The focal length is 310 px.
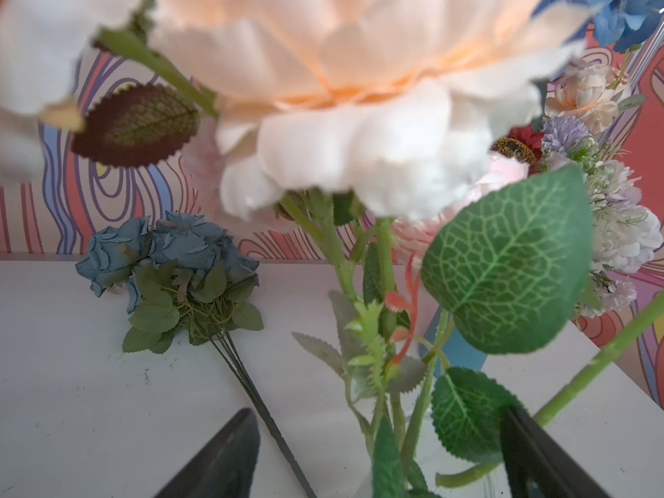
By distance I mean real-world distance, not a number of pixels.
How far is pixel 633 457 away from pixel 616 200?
39.8 centimetres

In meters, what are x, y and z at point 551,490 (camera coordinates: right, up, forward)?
(0.048, -0.049, 0.062)

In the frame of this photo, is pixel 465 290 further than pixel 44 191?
No

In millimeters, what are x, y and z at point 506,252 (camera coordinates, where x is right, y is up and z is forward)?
(41, -1, 67)

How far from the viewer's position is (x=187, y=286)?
433 millimetres

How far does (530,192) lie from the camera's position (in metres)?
0.065

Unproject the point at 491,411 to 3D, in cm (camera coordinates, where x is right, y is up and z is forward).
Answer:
(4.9, -4.7, 8.9)

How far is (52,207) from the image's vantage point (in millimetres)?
530

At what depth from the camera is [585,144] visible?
29.1 cm

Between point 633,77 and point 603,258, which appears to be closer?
point 603,258

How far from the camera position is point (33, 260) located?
54.0 centimetres

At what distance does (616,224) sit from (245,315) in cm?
44.1

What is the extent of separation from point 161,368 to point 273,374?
5.04 inches

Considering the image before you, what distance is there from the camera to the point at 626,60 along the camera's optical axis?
553 millimetres

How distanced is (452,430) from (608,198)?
295 millimetres

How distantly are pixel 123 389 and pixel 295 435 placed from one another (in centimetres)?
19.5

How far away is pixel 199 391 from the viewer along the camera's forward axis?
394 mm

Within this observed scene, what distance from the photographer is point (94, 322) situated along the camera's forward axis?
45.0cm

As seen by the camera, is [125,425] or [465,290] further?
[125,425]

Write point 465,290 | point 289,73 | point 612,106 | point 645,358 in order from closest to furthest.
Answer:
1. point 289,73
2. point 465,290
3. point 612,106
4. point 645,358

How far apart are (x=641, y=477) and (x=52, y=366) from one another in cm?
75.6

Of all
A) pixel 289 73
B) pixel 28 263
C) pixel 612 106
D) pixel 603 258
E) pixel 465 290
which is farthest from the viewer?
pixel 28 263

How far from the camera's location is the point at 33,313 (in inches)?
17.68
